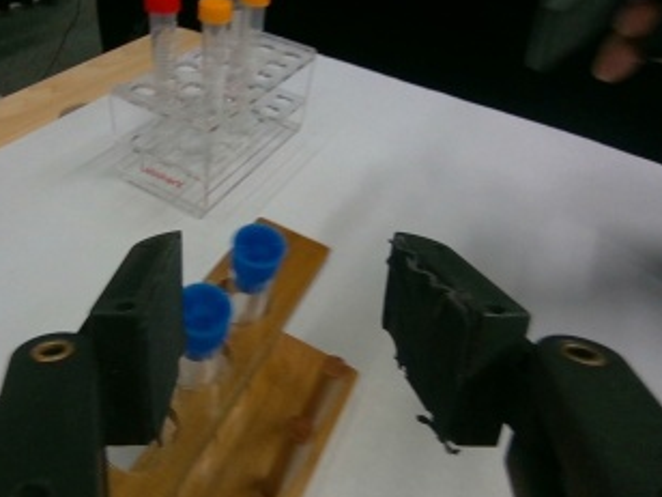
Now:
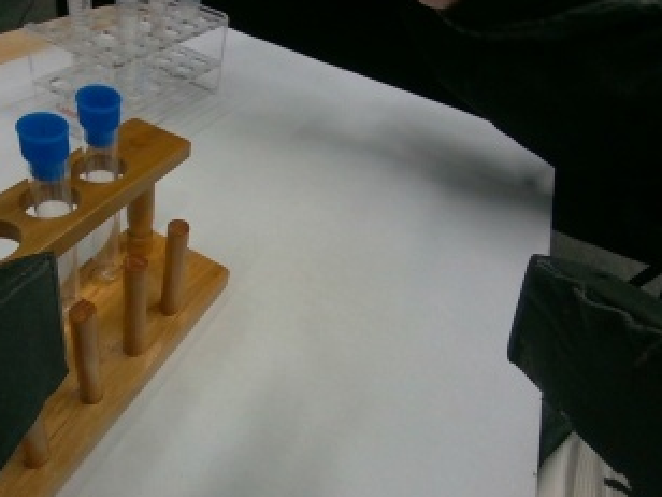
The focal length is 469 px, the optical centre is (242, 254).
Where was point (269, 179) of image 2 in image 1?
[375, 238]
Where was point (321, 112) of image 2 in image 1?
[414, 146]
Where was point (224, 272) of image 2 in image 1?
[355, 375]
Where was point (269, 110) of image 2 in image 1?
[359, 148]
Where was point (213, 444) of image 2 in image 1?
out of view
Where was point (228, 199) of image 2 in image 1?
[335, 267]
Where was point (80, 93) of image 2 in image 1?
[237, 241]
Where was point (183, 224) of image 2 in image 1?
[339, 362]
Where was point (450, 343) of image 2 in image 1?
hidden
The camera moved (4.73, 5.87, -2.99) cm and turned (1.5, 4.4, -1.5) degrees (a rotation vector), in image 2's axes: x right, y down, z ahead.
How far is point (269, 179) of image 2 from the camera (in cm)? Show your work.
Match in image 1: (375, 238)
Lens distortion: small
Corrected for the turn = (375, 238) rotated by (-1.5, -4.4, 1.5) degrees = (337, 253)
Disparity in y = 253 − 179 = 74 px
Pixels from centre = 253 − 254 = -1 px
Depth = (focal length × move down − pixels from centre × move ahead) / disparity = (469 × 5.87 − (-1) × (-2.99)) / 74 = (2753.03 − 2.99) / 74 = 2750.04 / 74 = 37.2 cm
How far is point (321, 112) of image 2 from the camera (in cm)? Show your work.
Match in image 1: (414, 146)
Lens distortion: small
Corrected for the turn = (414, 146) rotated by (-1.5, -4.4, 1.5) degrees = (376, 165)
Disparity in x = 376 − 321 = 55 px
Pixels from centre = 376 − 242 = 134 px
Depth = (focal length × move right − pixels from centre × move ahead) / disparity = (469 × 4.73 − 134 × (-2.99)) / 55 = (2218.37 − (-400.66)) / 55 = 2619.03 / 55 = 47.6 cm
